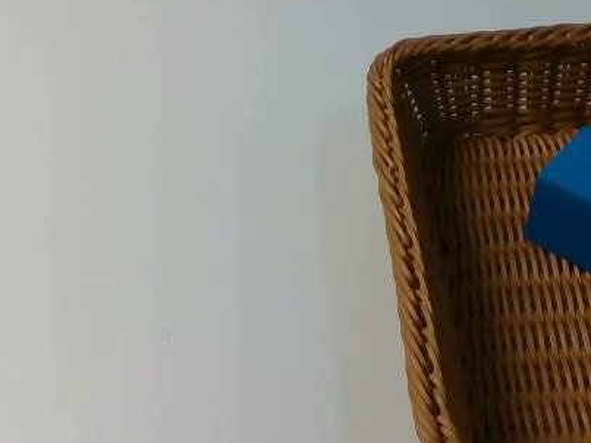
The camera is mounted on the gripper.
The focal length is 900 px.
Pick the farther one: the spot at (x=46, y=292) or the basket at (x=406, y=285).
spot at (x=46, y=292)
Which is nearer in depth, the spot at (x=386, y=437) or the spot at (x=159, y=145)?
spot at (x=386, y=437)
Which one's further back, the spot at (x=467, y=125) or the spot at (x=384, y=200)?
spot at (x=467, y=125)
